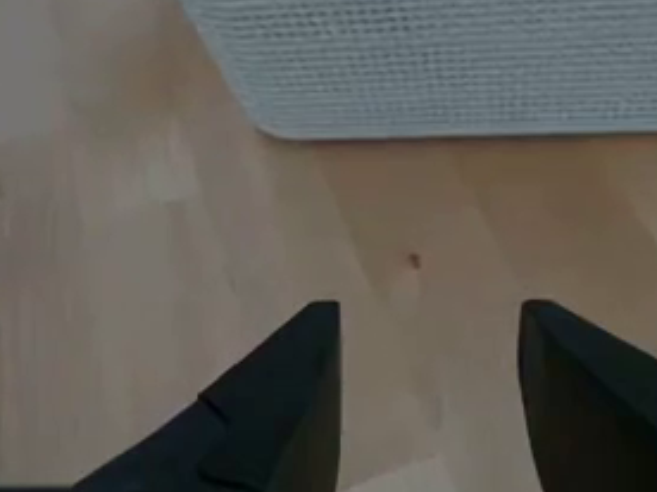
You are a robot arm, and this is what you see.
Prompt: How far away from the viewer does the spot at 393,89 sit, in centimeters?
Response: 25 centimeters

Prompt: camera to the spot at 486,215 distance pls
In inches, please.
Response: 10 inches

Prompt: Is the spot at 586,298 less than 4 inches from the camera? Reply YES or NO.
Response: NO

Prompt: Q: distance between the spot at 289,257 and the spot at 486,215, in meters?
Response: 0.07 meters

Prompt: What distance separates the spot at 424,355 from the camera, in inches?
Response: 9 inches

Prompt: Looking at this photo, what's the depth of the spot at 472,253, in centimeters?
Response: 26 centimeters

